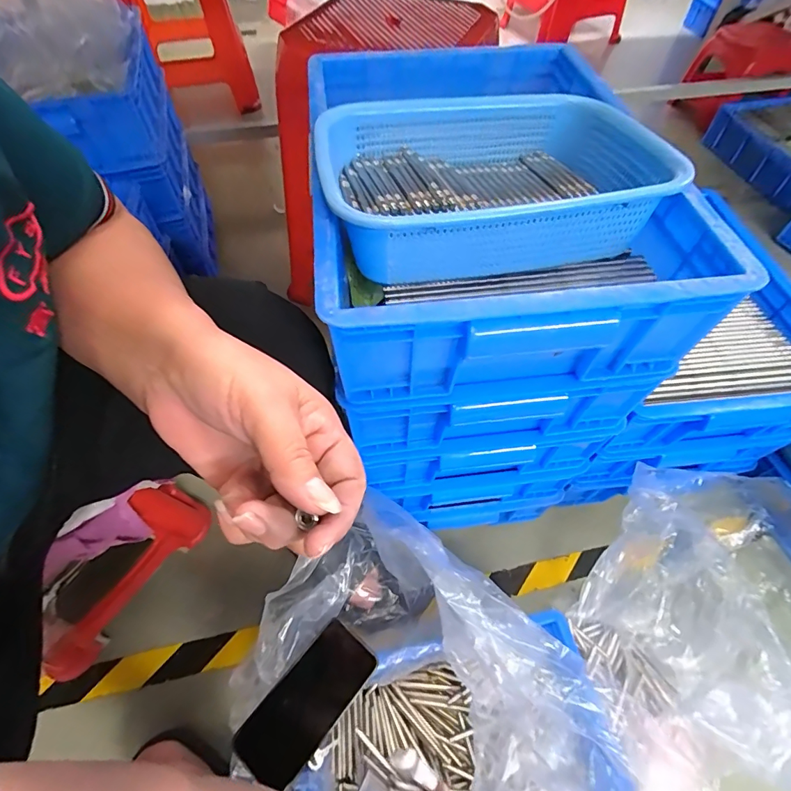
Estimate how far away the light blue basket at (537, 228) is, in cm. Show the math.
Edge pixels: (324, 199), (692, 166)
Physical size ≈ 33.4 cm
Size in pixels = √((692 − 324)² + (199 − 166)²) = 369 px
Focal length ≈ 420 px
Distance = focal length × physical size / size in pixels = 420 × 33.4 / 369 = 38.0 cm
